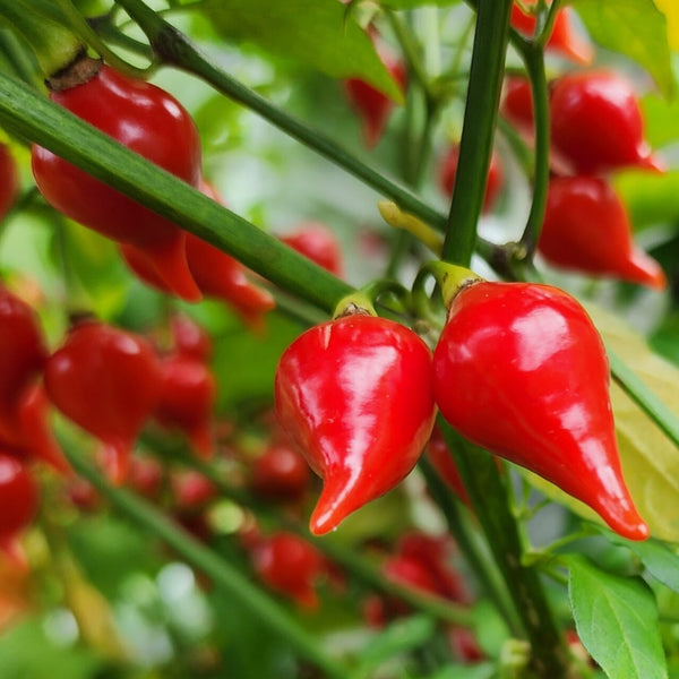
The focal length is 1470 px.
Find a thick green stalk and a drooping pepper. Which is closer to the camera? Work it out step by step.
Thick green stalk: at (509, 551), depth ≈ 15.5 cm
Drooping pepper: at (535, 392), depth ≈ 12.4 cm
Compare the depths: 12.4 < 15.5
Answer: drooping pepper
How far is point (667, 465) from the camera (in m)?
0.154
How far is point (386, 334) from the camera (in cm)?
12.8
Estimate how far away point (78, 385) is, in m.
0.164
